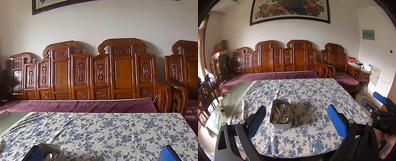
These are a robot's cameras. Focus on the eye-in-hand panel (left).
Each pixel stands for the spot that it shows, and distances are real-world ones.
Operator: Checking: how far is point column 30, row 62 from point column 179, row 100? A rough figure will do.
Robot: roughly 1.8 m
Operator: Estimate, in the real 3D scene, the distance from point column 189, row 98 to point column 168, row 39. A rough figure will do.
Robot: roughly 0.7 m
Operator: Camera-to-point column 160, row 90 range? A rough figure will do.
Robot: roughly 1.1 m
